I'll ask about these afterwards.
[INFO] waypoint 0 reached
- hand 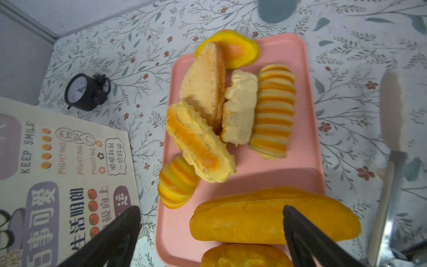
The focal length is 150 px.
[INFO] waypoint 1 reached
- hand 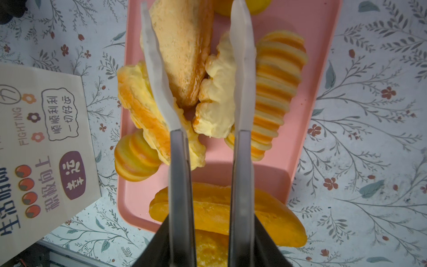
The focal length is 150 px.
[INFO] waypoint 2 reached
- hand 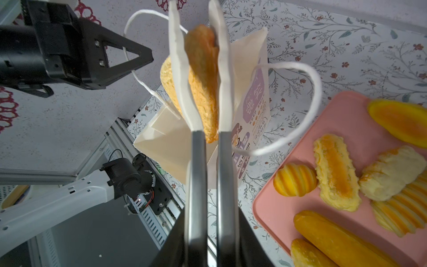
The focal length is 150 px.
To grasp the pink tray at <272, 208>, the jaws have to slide right.
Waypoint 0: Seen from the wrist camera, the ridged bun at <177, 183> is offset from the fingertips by 2 in left.
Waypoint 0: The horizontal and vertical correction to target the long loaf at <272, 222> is 3 in right and 3 in down.
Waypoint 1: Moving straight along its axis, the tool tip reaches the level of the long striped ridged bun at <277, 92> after 4 in.
